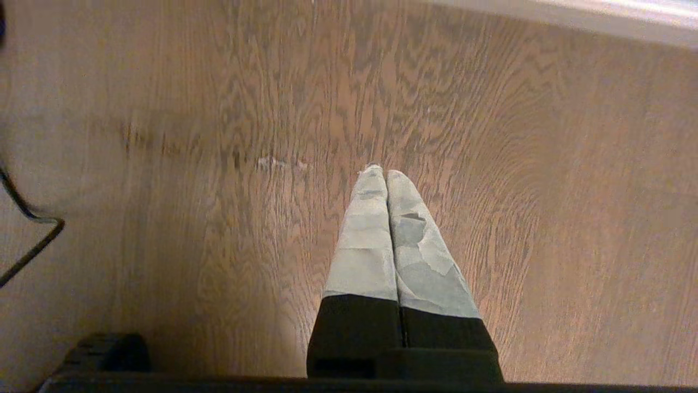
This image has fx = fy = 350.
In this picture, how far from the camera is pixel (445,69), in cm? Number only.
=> 54.3
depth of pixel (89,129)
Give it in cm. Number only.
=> 53.9
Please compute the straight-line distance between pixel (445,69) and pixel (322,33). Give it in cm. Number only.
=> 19.9
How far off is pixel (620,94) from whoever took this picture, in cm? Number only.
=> 55.4
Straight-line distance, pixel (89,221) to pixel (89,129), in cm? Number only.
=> 14.8
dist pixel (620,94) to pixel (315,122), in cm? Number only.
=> 48.9
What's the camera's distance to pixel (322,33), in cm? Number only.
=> 53.1
